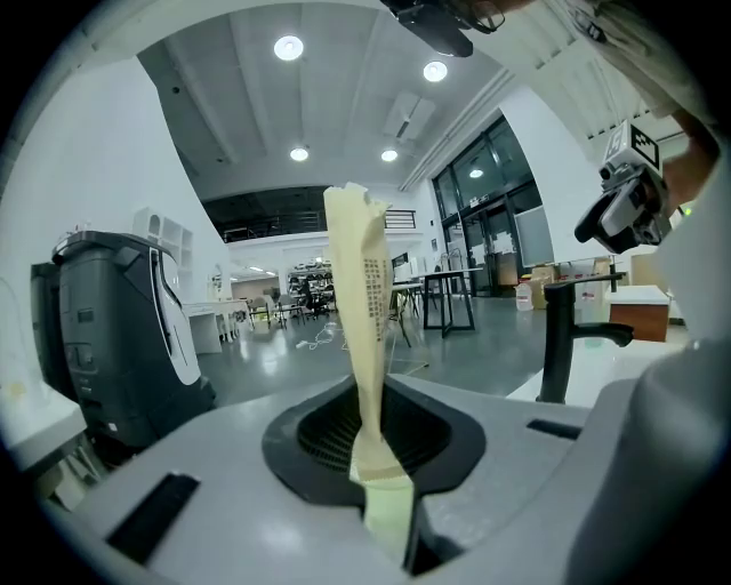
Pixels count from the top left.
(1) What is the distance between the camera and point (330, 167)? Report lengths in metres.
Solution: 5.663 m
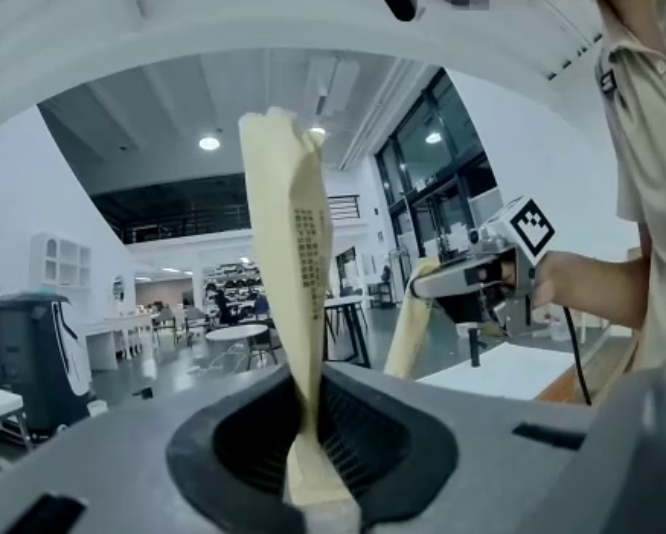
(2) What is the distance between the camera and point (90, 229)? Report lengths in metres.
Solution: 2.560 m
